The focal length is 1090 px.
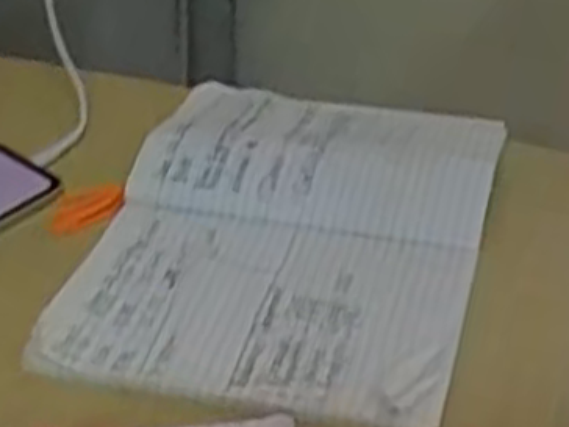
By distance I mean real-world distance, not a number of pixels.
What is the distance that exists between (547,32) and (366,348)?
97.8cm

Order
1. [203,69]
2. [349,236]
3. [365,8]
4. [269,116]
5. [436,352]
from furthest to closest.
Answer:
[365,8] → [203,69] → [269,116] → [349,236] → [436,352]

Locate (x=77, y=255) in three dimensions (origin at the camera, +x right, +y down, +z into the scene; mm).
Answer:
(-113, 23, 589)

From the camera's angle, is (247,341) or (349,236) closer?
(247,341)

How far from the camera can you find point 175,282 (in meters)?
0.55

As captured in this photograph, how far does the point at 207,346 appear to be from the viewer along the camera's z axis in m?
0.51

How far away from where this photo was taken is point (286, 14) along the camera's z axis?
136.8 centimetres

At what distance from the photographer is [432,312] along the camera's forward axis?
0.53 meters

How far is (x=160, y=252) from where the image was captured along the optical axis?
57.3cm

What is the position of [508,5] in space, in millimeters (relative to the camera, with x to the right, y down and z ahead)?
(268, -249, 1334)

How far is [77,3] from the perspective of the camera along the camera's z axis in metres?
1.20

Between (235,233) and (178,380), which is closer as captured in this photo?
(178,380)

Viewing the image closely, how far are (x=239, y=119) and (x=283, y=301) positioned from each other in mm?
150

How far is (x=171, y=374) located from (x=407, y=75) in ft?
3.58

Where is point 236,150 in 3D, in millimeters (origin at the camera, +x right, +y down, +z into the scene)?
(-27, -35, 612)

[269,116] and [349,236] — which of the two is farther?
[269,116]

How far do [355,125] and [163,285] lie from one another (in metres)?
0.18

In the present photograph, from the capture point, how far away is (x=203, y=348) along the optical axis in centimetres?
50.6

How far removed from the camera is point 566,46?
1434 mm

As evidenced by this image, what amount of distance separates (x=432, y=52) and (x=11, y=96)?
843 millimetres

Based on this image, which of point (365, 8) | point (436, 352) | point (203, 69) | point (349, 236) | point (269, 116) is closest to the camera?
point (436, 352)

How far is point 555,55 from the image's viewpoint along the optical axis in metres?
1.46

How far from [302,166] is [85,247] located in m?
0.13
